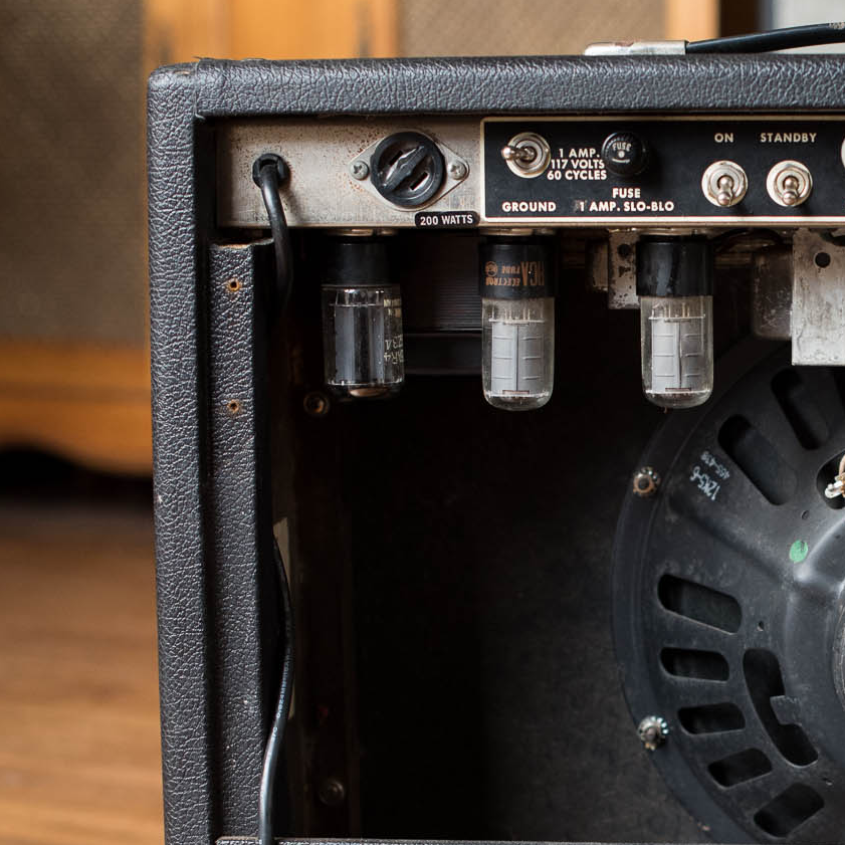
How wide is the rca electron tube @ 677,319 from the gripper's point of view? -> About 0.03 meters.
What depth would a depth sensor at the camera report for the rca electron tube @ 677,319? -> About 1.25 meters.
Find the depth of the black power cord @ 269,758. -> About 1.23 meters.
